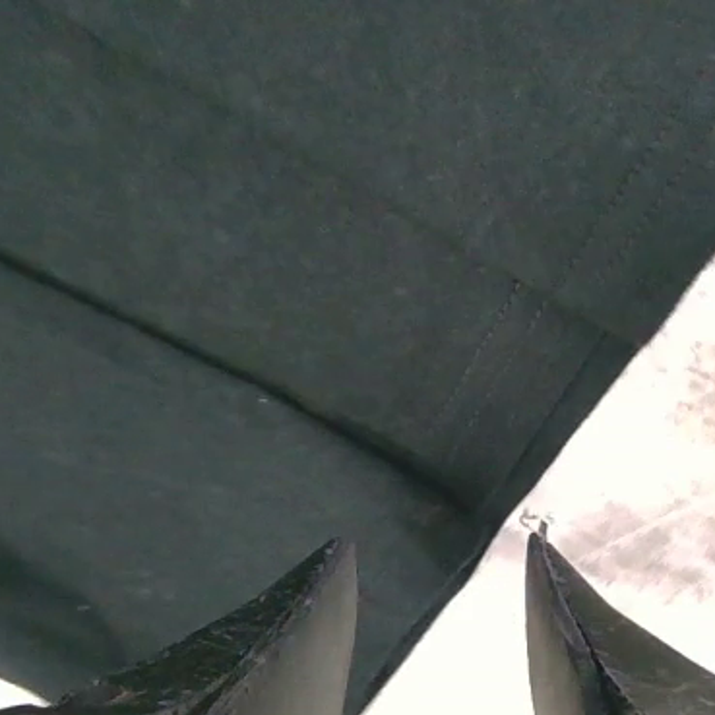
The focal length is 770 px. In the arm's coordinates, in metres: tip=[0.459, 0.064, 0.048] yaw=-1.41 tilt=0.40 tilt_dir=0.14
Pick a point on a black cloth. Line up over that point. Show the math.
Black cloth: pixel (214, 285)
Going straight down, the gripper lands at: (443, 473)
Gap right in the image ≈ -0.047 m
Gap up in the image ≈ 0.045 m
Image right, in the arm's axes = (cos(yaw), sin(yaw)) = (cos(-1.41), sin(-1.41)) = (0.160, -0.987)
Image up, in the arm's axes = (-sin(yaw), cos(yaw)) = (0.987, 0.160)
Move = gap right * image right + gap up * image up = -0.047 * (0.160, -0.987) + 0.045 * (0.987, 0.160) = (0.037, 0.054) m
Target = tip + move = (0.459, 0.064) + (0.037, 0.054) = (0.496, 0.118) m
Length of the move = sqrt(0.037^2 + 0.054^2) = 0.065 m
Lined up before moving (within 0.02 m)? 0.065 >= 0.02, so no
